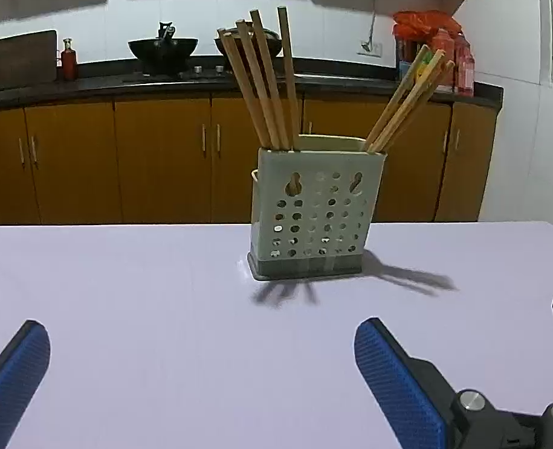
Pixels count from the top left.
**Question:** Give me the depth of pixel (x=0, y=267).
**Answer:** 35.7 cm

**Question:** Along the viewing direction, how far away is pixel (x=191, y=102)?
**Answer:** 136.3 cm

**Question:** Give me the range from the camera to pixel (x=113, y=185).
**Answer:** 142.0 cm

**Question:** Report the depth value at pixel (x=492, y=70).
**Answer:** 171.9 cm

